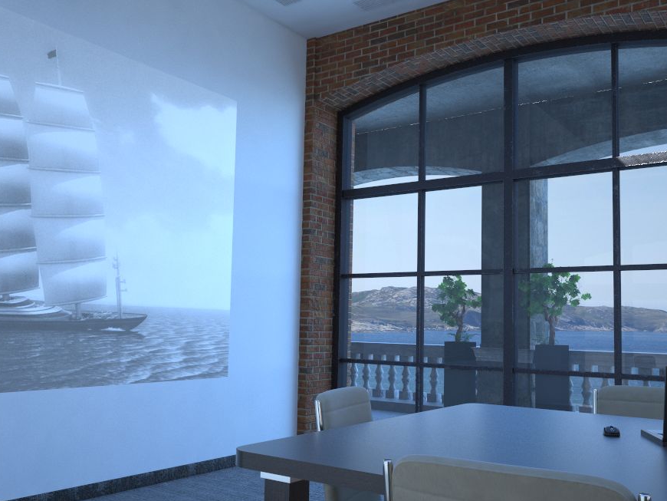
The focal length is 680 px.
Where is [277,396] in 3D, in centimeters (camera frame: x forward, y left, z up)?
(615, 51, -133)

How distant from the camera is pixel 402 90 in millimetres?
6522

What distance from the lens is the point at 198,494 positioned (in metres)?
4.70

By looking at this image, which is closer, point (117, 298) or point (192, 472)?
point (117, 298)

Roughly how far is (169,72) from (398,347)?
314 cm

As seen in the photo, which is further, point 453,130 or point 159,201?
point 453,130

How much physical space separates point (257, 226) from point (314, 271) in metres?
0.79

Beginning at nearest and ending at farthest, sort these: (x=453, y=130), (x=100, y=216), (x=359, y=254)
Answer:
(x=100, y=216) → (x=453, y=130) → (x=359, y=254)

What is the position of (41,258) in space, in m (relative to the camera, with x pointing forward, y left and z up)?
(4.36, 1.87, -0.05)

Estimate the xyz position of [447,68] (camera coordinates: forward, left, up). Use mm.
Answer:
(6260, -1039, 1658)

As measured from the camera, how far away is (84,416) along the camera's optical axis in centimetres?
455

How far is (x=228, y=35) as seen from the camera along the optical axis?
5.86 metres

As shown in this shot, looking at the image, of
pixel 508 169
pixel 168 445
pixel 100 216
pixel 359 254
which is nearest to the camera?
pixel 100 216

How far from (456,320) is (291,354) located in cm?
156

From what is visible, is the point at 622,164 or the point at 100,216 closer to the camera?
the point at 100,216

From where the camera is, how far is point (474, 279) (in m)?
5.98

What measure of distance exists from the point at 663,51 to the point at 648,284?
180cm

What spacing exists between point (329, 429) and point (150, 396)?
2.66m

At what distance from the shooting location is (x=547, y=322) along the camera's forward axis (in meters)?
5.56

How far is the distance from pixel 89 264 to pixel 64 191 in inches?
20.2

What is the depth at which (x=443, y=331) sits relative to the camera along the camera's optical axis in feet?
20.0

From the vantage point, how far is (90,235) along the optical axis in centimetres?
466

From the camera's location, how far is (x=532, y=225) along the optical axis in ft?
18.8
